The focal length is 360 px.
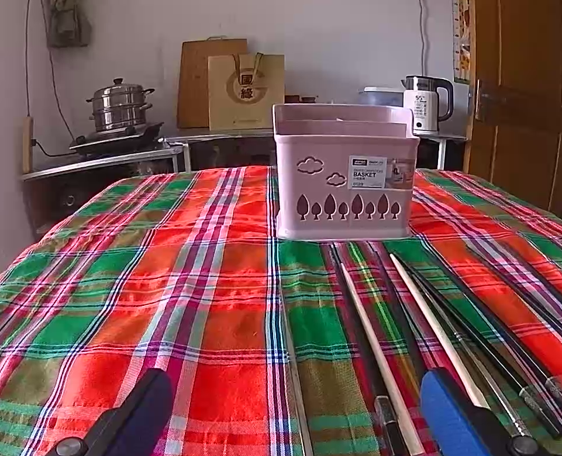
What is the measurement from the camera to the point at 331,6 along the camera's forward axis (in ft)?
4.994

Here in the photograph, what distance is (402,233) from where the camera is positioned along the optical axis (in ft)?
1.218

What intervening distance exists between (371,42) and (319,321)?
1.729 metres

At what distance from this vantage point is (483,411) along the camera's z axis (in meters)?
0.074

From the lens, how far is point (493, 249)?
334 mm

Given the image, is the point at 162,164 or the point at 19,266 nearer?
the point at 19,266

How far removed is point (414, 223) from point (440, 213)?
0.193 feet

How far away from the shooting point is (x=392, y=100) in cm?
147.1

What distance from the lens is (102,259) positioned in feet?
1.108

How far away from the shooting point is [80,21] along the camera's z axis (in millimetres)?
1409

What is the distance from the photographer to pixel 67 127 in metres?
1.559

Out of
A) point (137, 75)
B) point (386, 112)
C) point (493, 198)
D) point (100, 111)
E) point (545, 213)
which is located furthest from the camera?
point (137, 75)

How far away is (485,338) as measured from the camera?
207mm

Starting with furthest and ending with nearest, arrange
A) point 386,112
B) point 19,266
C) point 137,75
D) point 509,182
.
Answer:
point 137,75 > point 509,182 > point 386,112 > point 19,266

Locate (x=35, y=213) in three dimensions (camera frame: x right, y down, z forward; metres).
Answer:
(-1.070, -0.100, 1.304)

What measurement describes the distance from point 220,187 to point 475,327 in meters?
0.460

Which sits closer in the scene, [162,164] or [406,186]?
[406,186]

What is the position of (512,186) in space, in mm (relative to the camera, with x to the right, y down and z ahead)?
(1091, -230, 1451)

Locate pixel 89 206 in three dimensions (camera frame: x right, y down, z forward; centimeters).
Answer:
(-30.6, -4.2, 52.0)

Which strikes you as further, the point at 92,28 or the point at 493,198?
the point at 92,28

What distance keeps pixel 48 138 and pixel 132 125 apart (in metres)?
0.462

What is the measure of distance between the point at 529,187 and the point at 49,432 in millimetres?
1933

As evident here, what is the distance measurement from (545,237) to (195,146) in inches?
47.48
